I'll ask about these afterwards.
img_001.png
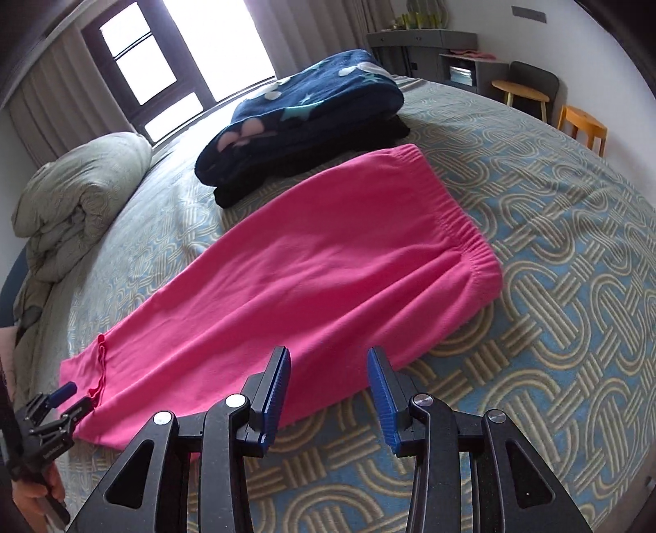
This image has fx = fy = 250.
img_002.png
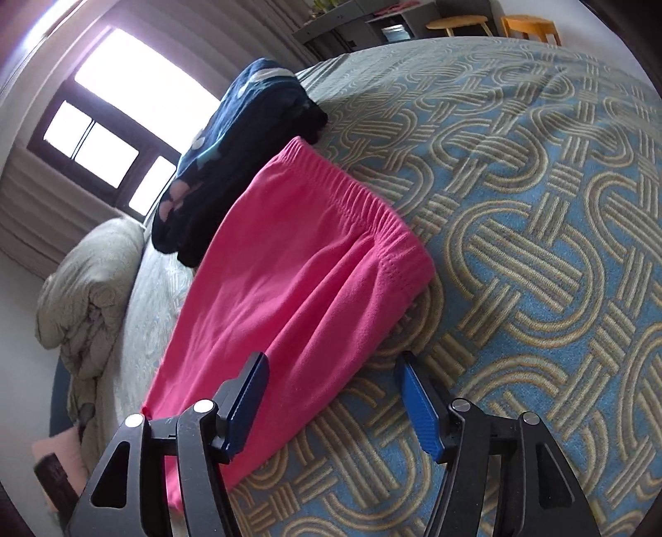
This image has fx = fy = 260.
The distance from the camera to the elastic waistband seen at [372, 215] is 4.9 inches.
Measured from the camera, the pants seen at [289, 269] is 6.4 inches away.
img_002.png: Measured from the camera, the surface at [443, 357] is 3.9 inches away.
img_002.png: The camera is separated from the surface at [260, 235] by 7.1 inches.
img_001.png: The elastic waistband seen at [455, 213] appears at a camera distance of 6.0 inches.
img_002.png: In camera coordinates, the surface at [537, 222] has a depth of 3.5 inches.
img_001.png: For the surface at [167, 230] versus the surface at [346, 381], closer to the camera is the surface at [346, 381].
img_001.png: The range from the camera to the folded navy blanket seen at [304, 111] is 8.9 inches.
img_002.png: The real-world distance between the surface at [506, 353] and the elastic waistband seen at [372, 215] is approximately 3.6 inches.
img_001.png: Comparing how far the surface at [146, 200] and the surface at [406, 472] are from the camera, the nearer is the surface at [406, 472].
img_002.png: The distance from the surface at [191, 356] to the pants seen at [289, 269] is 5.6 inches.
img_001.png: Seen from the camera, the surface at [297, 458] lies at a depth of 4.9 inches.
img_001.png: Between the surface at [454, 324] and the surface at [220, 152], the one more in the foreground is the surface at [454, 324].
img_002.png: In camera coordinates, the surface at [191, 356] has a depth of 8.4 inches.
